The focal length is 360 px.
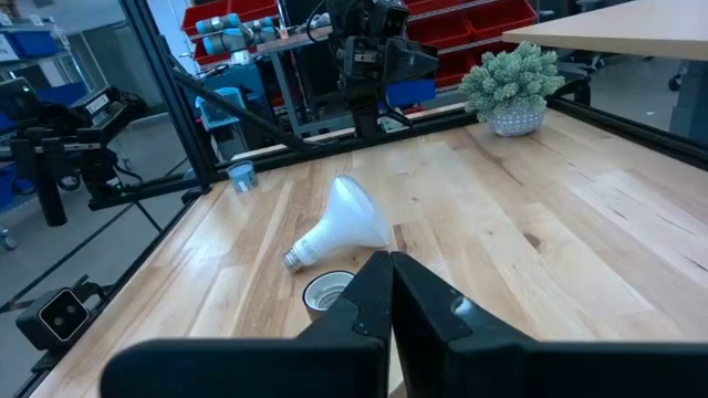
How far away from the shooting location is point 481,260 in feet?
1.17

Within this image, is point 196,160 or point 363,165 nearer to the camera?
point 363,165

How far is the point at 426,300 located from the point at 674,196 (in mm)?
442

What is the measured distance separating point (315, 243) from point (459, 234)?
6.26 inches

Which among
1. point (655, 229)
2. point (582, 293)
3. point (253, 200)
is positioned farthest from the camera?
point (253, 200)

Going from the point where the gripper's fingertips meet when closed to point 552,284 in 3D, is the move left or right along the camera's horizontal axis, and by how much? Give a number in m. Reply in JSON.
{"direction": "right", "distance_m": 0.157}

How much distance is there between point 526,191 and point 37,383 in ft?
1.82

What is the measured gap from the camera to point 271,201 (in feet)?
1.96

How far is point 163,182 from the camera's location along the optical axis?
0.78 m

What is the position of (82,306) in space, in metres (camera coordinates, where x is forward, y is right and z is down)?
(0.395, -0.303, 0.114)

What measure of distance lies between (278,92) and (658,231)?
242.3 cm

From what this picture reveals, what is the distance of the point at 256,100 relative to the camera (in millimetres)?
2279

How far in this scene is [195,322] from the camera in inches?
14.47

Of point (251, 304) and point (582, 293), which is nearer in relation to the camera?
point (582, 293)

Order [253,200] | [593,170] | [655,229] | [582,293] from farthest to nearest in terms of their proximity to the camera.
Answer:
1. [253,200]
2. [593,170]
3. [655,229]
4. [582,293]

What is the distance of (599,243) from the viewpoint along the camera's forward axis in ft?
1.11

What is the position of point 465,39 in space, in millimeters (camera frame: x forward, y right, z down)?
(2464, 743, -1124)

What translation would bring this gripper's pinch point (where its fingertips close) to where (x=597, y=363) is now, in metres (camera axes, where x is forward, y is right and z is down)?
(-0.073, 0.014, -0.003)

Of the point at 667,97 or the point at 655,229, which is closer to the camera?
the point at 655,229

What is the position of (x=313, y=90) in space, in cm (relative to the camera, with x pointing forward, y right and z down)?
(294.1, -35.1, -92.2)

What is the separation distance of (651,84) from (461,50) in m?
1.49

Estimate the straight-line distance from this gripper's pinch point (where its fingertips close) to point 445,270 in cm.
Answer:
26.2

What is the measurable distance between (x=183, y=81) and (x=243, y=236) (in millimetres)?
370

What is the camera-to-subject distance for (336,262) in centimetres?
40.6

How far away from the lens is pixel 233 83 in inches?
89.22

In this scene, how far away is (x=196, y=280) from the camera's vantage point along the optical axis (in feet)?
1.44

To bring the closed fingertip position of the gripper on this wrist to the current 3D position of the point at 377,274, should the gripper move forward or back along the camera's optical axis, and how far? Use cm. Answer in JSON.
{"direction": "back", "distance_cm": 2.2}
